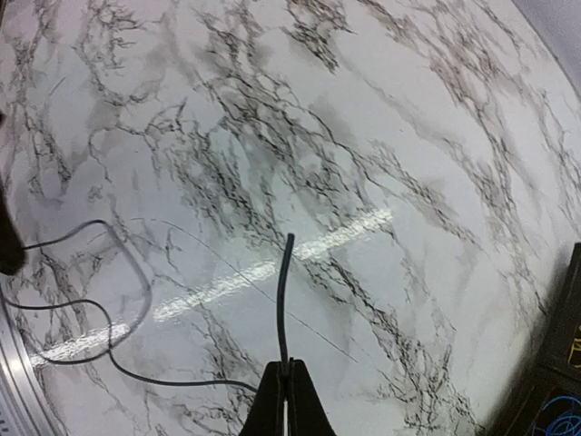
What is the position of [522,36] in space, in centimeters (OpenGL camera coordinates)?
(30.6, 22.7, -27.1)

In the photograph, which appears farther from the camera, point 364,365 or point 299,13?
point 299,13

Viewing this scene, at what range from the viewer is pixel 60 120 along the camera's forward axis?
0.26 metres

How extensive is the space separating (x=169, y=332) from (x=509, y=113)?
378mm

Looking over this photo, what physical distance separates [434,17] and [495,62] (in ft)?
0.28

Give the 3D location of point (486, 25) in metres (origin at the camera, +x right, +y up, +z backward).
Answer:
(0.243, 0.226, -0.272)

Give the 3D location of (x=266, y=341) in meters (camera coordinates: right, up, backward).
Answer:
(-0.012, -0.094, -0.221)

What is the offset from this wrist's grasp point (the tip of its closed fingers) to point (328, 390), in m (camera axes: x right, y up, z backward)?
(0.034, -0.082, -0.120)

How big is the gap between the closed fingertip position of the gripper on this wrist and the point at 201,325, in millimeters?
148

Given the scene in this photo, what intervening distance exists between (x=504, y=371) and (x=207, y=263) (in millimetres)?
280

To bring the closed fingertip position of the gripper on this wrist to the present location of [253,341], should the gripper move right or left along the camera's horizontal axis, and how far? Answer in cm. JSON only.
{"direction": "left", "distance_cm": 2.3}

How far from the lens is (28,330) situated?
0.22 m

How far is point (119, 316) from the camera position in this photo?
8.82 inches

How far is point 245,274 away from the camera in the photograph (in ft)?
0.75

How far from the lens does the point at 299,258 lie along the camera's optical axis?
23.1 cm

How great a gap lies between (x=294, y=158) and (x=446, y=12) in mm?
261

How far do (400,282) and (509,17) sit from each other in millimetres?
375

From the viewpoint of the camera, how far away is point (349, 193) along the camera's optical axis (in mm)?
239

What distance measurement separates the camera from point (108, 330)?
22.2cm

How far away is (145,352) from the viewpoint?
0.22 meters

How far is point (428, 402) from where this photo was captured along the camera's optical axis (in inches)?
8.24

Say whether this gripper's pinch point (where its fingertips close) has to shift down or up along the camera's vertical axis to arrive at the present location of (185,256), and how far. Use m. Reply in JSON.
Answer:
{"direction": "up", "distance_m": 0.020}

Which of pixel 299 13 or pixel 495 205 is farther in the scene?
pixel 299 13

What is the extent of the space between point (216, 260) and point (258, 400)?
6.57 inches

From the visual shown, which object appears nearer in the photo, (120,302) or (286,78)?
(120,302)
